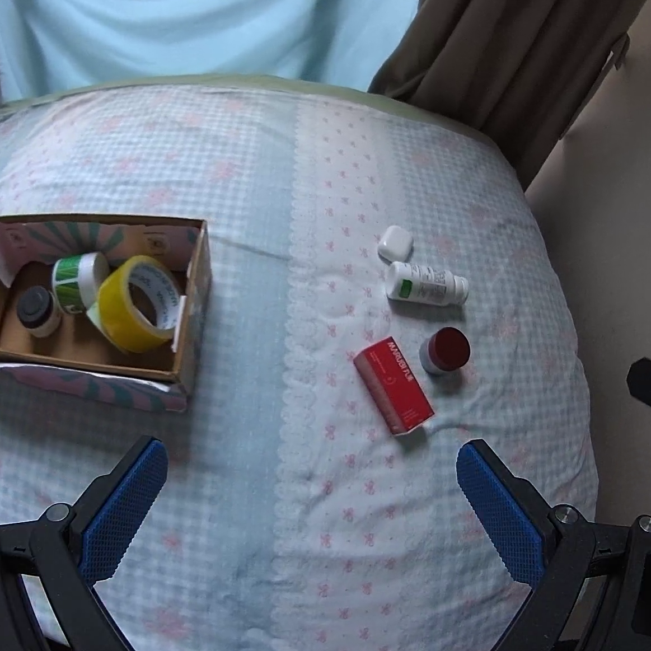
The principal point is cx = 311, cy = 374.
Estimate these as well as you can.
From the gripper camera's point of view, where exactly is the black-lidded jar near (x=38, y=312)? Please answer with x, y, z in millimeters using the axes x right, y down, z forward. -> [-319, -35, 304]
